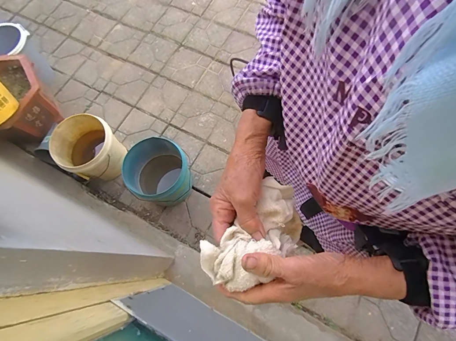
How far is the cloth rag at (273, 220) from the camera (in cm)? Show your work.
Opposite edges: (206, 273), (293, 189)
Actual size ≈ 15.4 cm
Size in the image = sqrt((293 - 206)^2 + (273 - 189)^2) = 121 px
Focal length ≈ 280 px
Distance = focal length * actual size / size in the image = 280 * 15.4 / 121 = 35.6 cm
